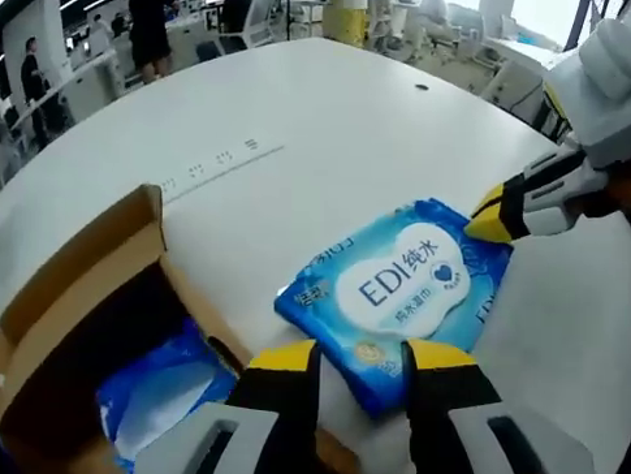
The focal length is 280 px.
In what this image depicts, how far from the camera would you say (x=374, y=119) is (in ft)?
1.287

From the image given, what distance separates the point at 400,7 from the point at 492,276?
13.101 ft

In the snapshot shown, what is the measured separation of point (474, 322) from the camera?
16.1 centimetres

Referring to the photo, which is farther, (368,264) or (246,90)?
(246,90)

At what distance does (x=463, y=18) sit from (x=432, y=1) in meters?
0.563

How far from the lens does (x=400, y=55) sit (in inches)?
111.09

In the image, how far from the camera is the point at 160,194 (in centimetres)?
14.4

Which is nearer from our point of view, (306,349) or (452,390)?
(452,390)

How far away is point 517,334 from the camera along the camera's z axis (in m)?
0.178

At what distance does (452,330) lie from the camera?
16.0 cm

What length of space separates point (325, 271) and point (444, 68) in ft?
12.027

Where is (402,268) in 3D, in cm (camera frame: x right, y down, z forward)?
(6.1, 2.3, 18.8)

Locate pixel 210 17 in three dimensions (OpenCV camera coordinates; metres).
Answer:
(-1.202, -2.146, 1.979)

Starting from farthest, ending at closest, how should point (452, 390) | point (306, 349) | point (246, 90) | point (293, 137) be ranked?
1. point (246, 90)
2. point (293, 137)
3. point (306, 349)
4. point (452, 390)

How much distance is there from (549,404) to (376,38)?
3722mm

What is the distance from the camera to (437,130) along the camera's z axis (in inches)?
14.63

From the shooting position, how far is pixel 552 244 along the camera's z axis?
0.751 ft
